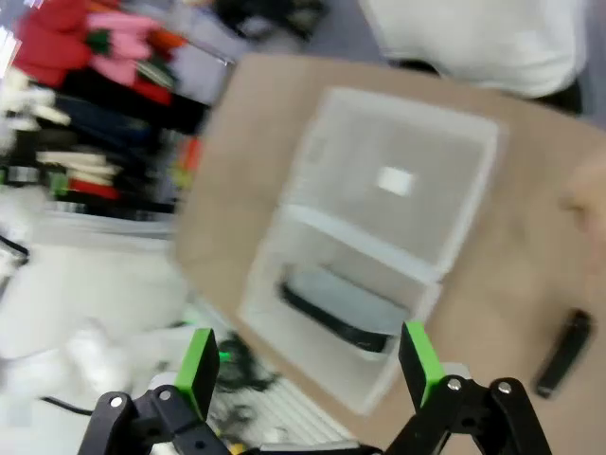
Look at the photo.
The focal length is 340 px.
Find the distance between the surface at (x=56, y=214) and the camera.
a. 176.9 centimetres
b. 55.5 centimetres
c. 315.8 centimetres
d. 99.1 centimetres
a
Which would the camera see as farther away: the surface at (x=551, y=197) or the surface at (x=345, y=279)?
a. the surface at (x=345, y=279)
b. the surface at (x=551, y=197)
a
The surface at (x=115, y=198) is how far from the camera?
a. 86.1 centimetres
b. 173.9 centimetres
c. 42.7 centimetres
b
How far away does the surface at (x=523, y=61) sit from the point where this was shot?
a. 39.6 centimetres
b. 24.6 centimetres
a
The surface at (x=247, y=282) nearer to the lens than the surface at (x=299, y=171)?
a. No
b. Yes
a
